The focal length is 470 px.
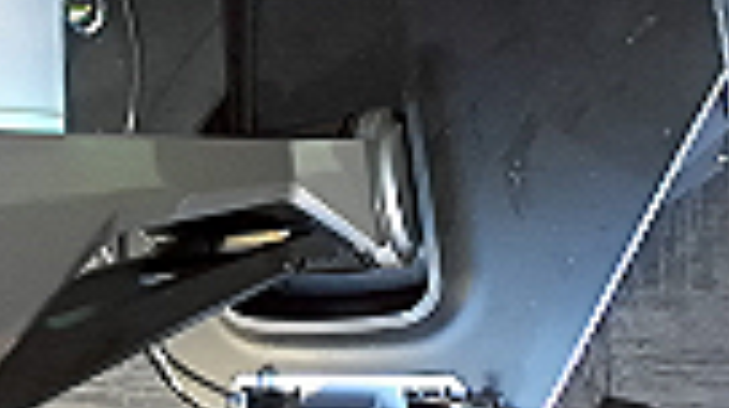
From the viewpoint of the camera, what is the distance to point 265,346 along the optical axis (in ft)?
1.476

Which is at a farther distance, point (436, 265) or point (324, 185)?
point (436, 265)

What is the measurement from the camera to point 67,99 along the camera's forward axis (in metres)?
0.553

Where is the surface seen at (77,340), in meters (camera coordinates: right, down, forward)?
(-0.087, 0.041, 0.144)

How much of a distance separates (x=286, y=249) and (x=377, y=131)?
0.399 ft

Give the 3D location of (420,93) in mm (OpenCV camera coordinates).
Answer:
(49, -96, 405)

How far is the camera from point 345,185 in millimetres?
291

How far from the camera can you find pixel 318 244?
283 millimetres

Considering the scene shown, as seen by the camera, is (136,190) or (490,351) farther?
(490,351)

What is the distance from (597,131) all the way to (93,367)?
35.6 centimetres

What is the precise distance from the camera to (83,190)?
140 millimetres

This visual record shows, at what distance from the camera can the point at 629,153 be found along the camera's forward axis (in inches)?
13.83

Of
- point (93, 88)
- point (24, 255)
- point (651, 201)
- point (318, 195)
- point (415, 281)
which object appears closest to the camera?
point (24, 255)

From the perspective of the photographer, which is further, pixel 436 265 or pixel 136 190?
pixel 436 265

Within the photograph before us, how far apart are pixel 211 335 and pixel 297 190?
0.280 m

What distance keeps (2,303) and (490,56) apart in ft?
1.192

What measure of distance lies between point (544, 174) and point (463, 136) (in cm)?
7.2

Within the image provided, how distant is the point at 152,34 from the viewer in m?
0.510

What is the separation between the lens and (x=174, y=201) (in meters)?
0.175

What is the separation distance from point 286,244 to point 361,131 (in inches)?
4.49

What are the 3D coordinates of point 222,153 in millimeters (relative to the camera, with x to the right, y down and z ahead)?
(-61, -22, 202)

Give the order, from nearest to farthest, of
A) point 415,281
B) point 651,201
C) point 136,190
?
point 136,190 → point 651,201 → point 415,281

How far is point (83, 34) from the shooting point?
54.0cm
